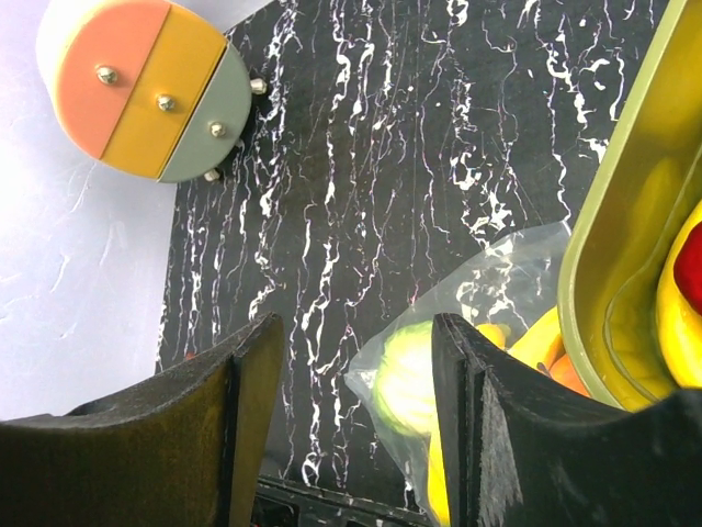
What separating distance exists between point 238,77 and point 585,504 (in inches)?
27.85

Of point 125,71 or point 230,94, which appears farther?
point 230,94

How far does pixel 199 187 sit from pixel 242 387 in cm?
76.1

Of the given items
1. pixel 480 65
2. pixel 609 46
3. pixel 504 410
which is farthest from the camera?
pixel 480 65

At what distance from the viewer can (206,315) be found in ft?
2.38

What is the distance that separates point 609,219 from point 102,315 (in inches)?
30.80

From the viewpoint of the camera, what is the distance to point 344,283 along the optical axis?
1.809ft

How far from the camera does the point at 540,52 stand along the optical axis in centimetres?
43.9

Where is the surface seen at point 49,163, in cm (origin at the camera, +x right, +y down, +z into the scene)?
(-45.9, -15.3, 75.4)

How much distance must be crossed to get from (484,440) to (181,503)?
0.05 meters

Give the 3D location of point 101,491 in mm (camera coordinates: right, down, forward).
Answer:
(-29, 26, 56)

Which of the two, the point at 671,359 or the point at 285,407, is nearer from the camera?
the point at 671,359

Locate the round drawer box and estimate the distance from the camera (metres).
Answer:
(143,88), 0.618 metres

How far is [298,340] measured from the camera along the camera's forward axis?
584mm

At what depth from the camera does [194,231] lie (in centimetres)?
79.8

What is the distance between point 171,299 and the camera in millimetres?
804

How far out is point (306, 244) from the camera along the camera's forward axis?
1.998ft

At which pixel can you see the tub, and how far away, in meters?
(619,220), 0.240 meters

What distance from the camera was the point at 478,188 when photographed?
0.46 metres
